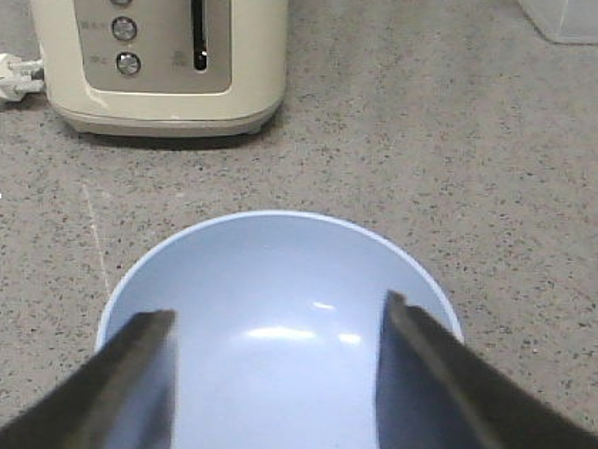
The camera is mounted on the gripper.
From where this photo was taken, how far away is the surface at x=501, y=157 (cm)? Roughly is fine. 44 cm, roughly.
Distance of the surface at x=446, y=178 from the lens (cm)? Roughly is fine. Approximately 43 cm.
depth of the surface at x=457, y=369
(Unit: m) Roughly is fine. Roughly 0.09 m from the viewpoint.
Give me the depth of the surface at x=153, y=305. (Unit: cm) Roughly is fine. The surface at x=153, y=305 sits about 29 cm away.
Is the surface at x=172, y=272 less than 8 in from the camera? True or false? False.
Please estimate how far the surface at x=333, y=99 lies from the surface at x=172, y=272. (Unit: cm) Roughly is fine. My estimate is 24 cm.
